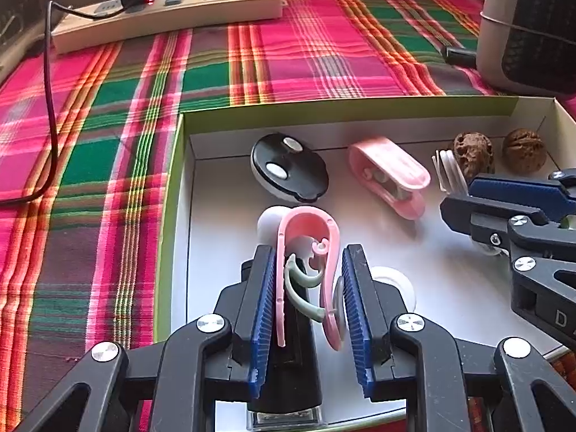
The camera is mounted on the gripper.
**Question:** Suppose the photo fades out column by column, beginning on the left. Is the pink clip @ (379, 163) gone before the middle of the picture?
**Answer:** no

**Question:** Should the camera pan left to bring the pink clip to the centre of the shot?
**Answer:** no

